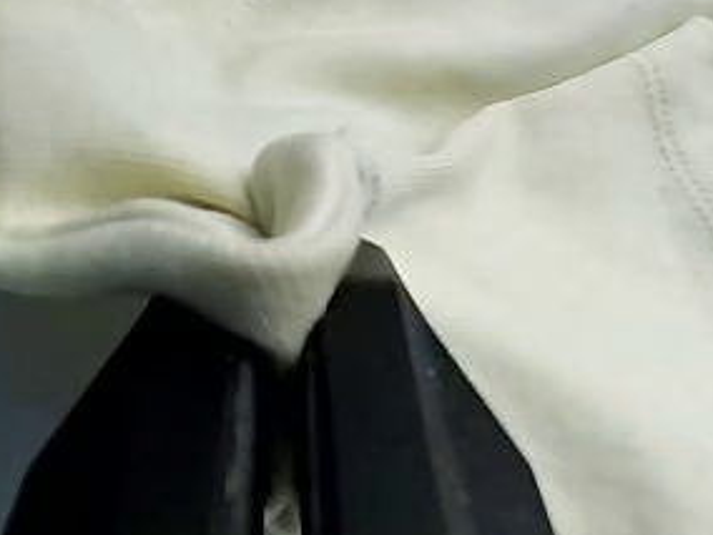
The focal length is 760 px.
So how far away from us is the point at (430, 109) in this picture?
134 mm
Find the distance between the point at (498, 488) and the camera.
64 mm
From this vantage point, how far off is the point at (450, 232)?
131 mm
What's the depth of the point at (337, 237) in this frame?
72 mm
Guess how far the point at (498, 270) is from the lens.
132 mm
